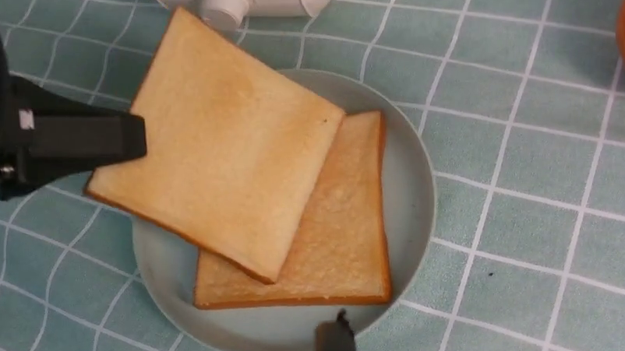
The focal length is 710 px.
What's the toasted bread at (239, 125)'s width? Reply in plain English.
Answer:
About 11.6 cm, judging by the image.
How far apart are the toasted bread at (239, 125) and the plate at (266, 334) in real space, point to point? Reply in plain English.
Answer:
My estimate is 12.7 cm.
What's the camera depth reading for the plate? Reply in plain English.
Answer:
41.6 cm.
